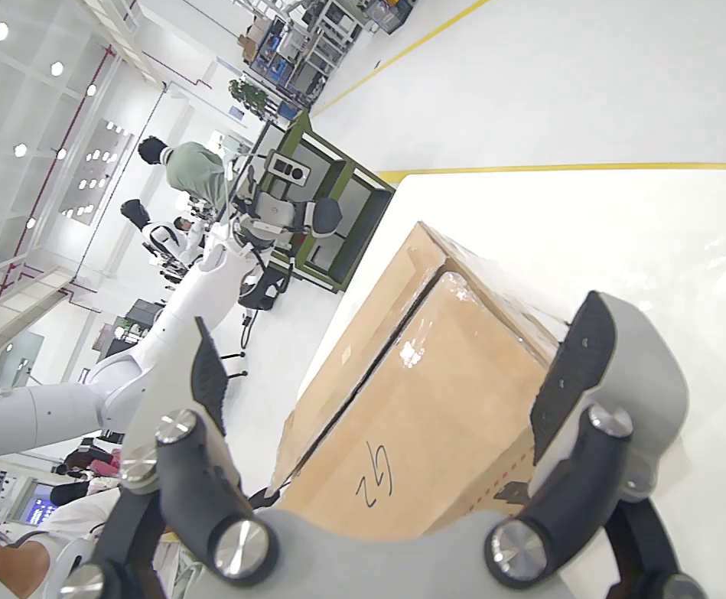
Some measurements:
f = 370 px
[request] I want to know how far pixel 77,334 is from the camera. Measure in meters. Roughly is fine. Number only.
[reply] 5.47
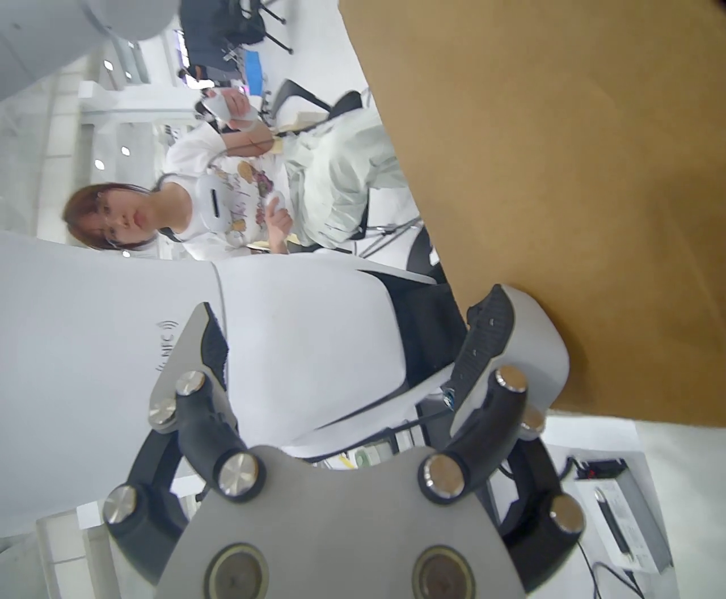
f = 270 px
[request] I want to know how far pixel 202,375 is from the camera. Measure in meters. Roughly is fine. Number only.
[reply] 0.08
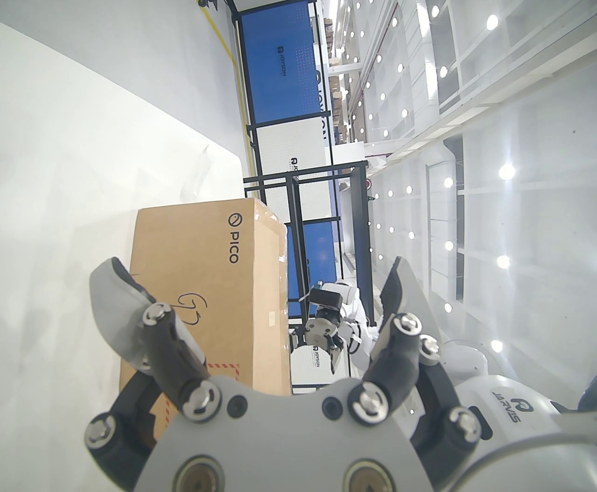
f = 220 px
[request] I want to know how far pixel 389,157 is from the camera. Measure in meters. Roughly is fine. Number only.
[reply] 5.01
